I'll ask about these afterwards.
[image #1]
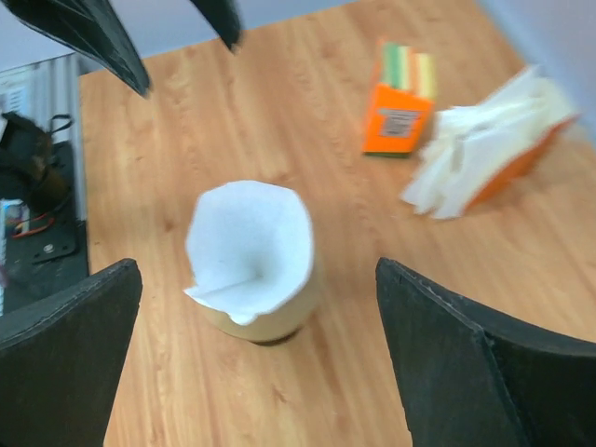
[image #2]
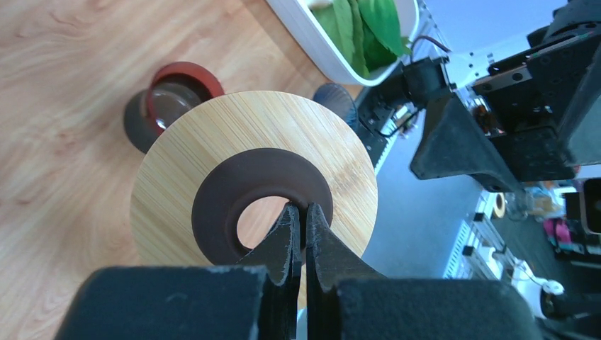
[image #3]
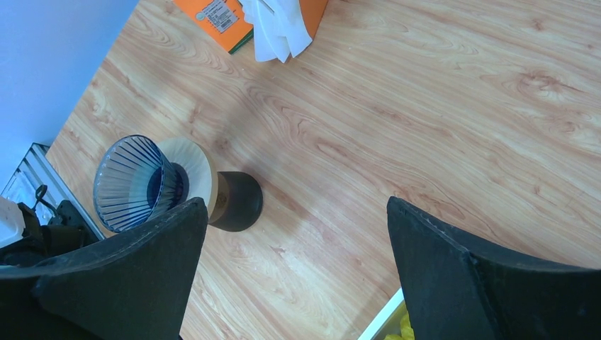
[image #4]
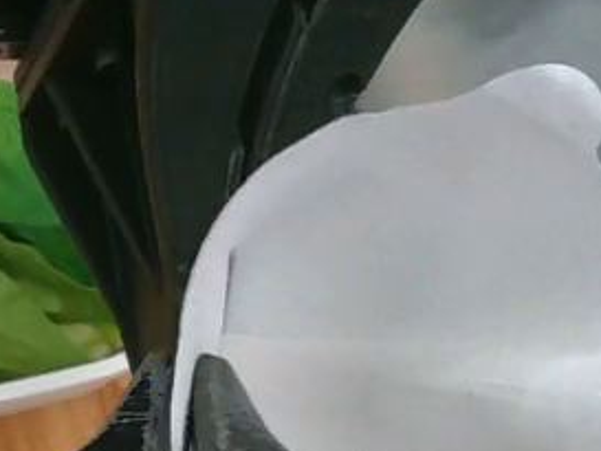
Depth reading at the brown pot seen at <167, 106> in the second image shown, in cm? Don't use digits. Twenty-nine centimetres
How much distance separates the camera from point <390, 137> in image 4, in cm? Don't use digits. Seventeen centimetres
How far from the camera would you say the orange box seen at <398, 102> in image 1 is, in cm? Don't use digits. Forty-eight centimetres
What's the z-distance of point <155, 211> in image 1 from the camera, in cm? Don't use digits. Fifty-five centimetres
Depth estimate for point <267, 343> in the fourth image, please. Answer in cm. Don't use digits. Sixteen centimetres
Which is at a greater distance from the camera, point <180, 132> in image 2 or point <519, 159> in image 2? Point <519, 159> in image 2
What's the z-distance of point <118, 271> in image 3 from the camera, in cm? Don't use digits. Eight centimetres
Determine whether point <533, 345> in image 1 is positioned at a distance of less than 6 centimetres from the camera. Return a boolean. False
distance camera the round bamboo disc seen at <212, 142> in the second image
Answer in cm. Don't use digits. Fourteen centimetres
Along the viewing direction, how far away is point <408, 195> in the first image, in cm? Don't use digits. Fifty centimetres
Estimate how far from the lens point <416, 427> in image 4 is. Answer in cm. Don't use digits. Sixteen centimetres
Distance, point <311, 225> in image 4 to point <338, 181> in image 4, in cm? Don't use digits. One centimetre
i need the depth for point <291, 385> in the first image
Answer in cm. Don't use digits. Forty-five centimetres
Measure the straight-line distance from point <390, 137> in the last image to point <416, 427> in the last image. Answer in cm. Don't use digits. Five centimetres
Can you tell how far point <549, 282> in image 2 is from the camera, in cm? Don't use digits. Ninety centimetres
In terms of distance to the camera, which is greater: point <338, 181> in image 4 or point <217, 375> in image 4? Point <338, 181> in image 4
